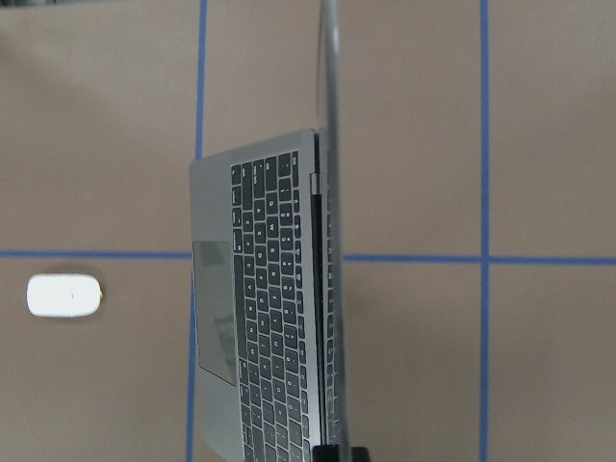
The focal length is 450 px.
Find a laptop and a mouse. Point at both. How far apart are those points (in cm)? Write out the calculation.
Laptop: at (261, 299), depth ≈ 30.5 cm
Mouse: at (64, 295), depth ≈ 66.1 cm
Gap in the image plane ≈ 33.2 cm
Depth gap = 66.1 − 30.5 = 35.6 cm
Total distance = √(gap in the image plane² + depth gap²) = √(33.2² + 35.6²) = 48.7 cm
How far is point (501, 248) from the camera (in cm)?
58.1
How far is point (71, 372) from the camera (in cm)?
65.9
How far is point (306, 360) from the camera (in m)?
0.26
